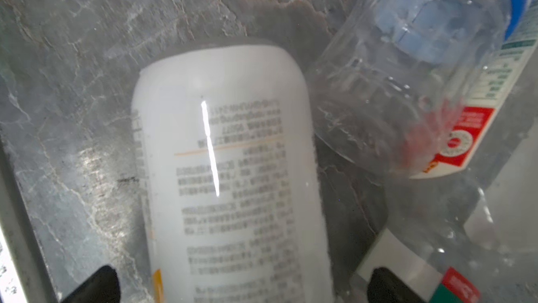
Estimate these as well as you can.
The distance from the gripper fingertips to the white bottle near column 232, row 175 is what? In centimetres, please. 4.2 centimetres
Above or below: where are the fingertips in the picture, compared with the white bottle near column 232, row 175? below
